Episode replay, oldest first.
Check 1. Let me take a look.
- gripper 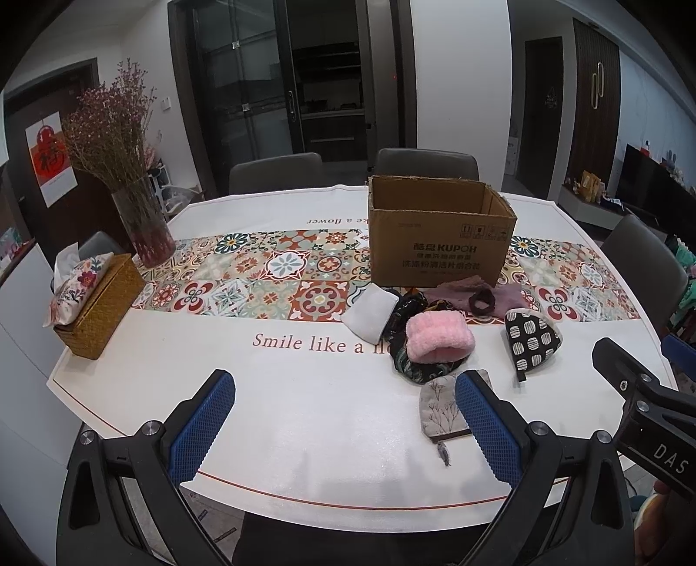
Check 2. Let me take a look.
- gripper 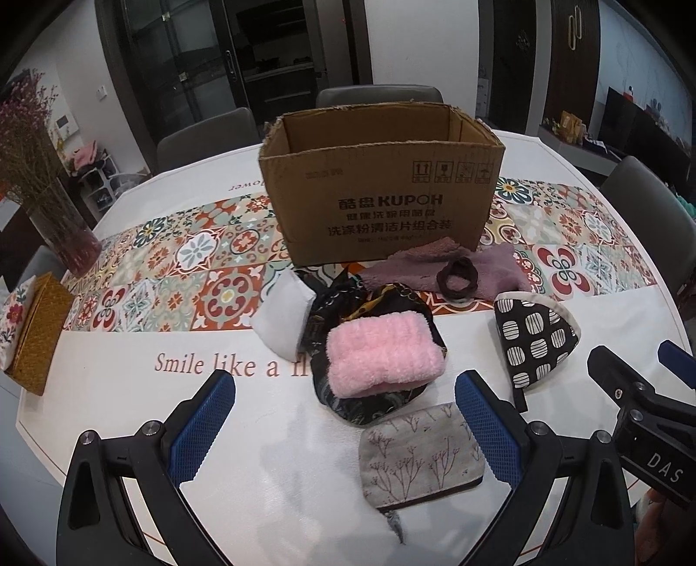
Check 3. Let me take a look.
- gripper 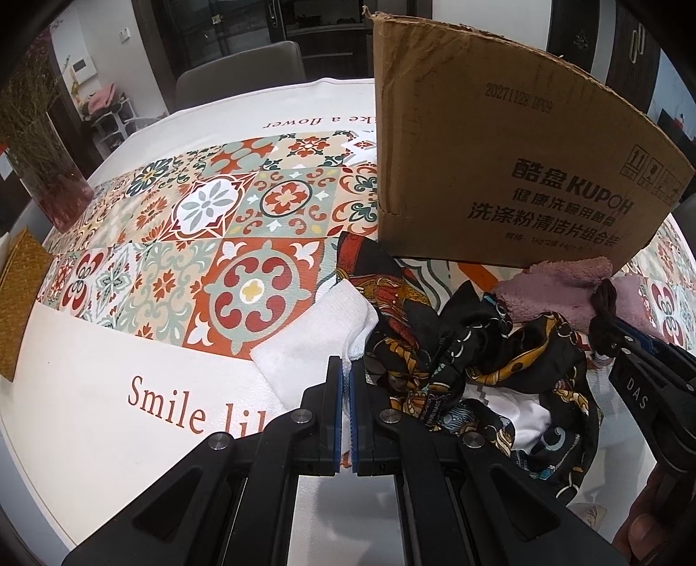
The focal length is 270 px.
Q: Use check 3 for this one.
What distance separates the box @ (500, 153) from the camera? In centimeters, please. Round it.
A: 10 cm
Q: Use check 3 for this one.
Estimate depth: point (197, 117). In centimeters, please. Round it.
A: 43 cm
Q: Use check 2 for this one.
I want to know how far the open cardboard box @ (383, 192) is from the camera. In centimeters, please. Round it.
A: 24 cm
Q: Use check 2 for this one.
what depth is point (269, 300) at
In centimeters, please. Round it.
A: 28 cm
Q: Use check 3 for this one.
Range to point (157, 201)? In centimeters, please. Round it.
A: 27 cm
